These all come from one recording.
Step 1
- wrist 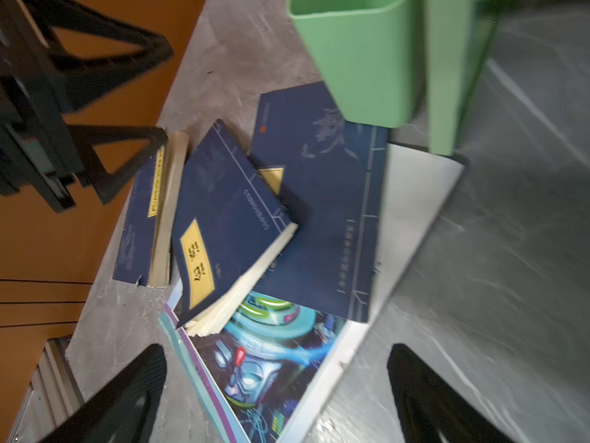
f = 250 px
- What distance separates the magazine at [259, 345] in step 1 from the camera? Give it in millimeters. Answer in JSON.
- {"estimate_mm": 211}
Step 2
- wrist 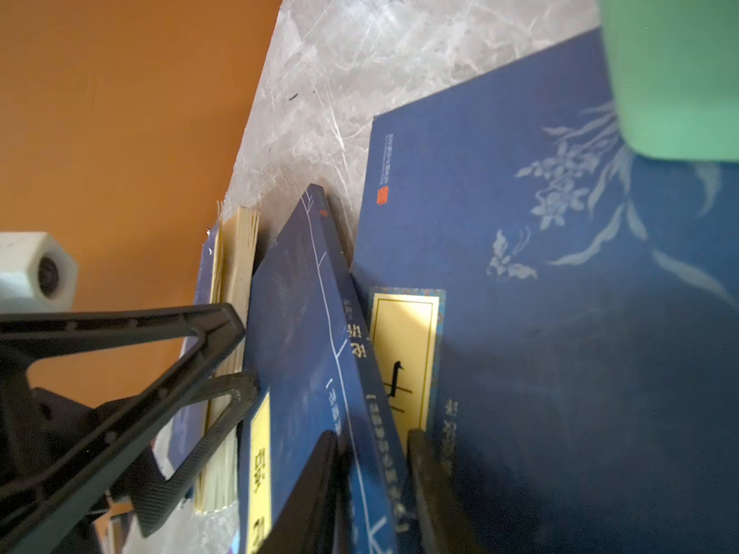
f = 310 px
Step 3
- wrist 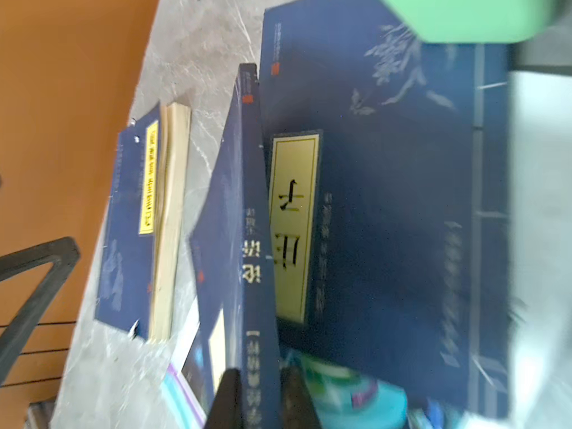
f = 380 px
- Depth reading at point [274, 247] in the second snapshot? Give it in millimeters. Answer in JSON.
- {"estimate_mm": 205}
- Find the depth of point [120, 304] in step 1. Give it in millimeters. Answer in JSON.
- {"estimate_mm": 331}
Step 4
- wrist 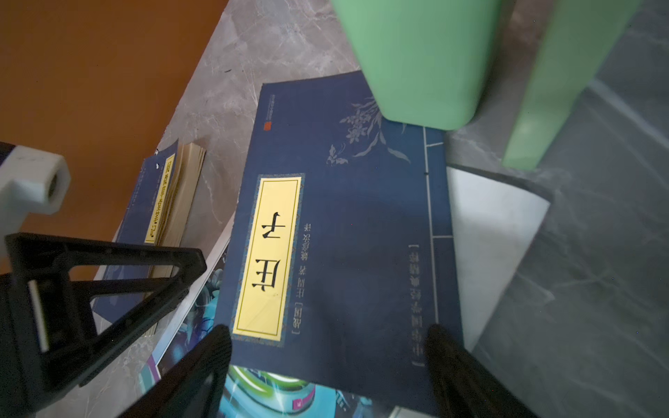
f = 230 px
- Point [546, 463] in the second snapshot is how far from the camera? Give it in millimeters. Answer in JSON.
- {"estimate_mm": 78}
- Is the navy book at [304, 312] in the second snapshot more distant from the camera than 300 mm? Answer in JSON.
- {"estimate": false}
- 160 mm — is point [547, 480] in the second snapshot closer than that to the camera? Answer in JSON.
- {"estimate": true}
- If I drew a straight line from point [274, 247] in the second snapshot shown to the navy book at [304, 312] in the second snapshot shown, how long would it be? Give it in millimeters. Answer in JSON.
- {"estimate_mm": 73}
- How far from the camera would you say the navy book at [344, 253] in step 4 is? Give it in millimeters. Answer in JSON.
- {"estimate_mm": 133}
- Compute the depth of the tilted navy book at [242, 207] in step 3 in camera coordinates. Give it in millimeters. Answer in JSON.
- {"estimate_mm": 120}
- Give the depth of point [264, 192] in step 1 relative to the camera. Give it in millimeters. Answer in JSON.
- {"estimate_mm": 210}
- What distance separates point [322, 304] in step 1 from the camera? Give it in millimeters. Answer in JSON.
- {"estimate_mm": 179}
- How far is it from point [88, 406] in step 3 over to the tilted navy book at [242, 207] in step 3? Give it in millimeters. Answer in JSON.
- {"estimate_mm": 368}
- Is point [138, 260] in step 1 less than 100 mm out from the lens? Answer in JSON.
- {"estimate": false}
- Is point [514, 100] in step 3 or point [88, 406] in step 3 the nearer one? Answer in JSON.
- {"estimate": "point [514, 100] in step 3"}
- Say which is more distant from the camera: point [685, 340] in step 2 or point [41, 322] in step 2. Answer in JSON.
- {"estimate": "point [41, 322] in step 2"}
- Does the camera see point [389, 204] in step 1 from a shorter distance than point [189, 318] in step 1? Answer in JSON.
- {"estimate": true}
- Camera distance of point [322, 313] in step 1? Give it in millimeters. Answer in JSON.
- {"estimate_mm": 190}
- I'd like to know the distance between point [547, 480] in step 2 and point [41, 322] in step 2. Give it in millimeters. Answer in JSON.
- {"estimate_mm": 147}
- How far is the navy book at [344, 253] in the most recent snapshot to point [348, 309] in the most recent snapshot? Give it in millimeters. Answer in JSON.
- {"estimate_mm": 27}
